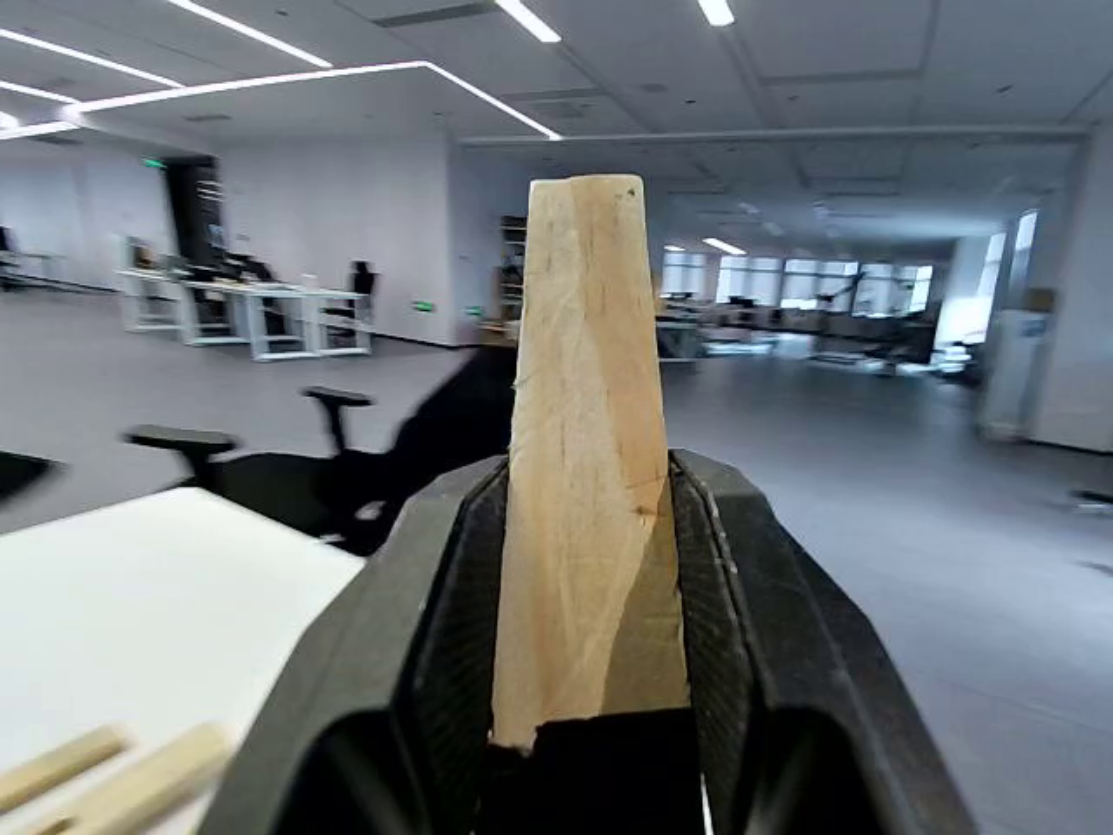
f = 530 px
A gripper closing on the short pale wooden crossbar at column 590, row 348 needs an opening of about 29 mm.
